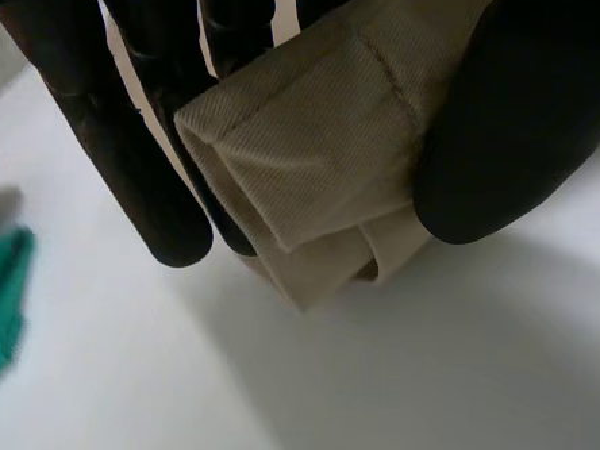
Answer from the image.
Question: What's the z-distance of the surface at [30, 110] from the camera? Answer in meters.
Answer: 0.459m

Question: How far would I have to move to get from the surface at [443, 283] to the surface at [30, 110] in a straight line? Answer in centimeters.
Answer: 43.0cm

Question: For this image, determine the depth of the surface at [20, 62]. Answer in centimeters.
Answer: 57.6cm

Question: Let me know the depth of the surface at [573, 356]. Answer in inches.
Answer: 4.5in

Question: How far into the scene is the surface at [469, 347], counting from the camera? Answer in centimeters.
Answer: 12.7cm

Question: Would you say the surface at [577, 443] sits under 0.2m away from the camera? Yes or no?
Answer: Yes

